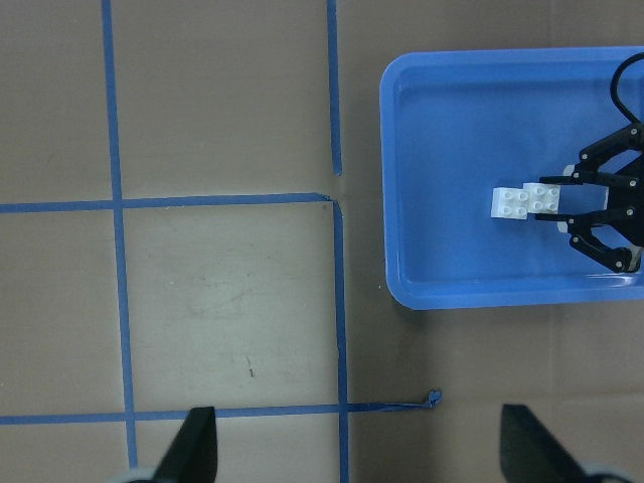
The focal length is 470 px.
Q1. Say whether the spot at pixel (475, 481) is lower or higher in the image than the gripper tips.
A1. In the image, the spot at pixel (475, 481) appears lower than the gripper tips.

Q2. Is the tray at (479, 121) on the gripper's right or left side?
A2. Should be right.

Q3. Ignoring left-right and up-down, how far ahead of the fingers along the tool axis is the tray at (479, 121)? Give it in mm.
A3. Roughly 368mm.

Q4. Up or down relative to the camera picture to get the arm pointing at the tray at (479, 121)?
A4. It has to go up to point at the tray at (479, 121).

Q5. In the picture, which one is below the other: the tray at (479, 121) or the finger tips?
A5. The finger tips appear below the tray at (479, 121) in the picture.

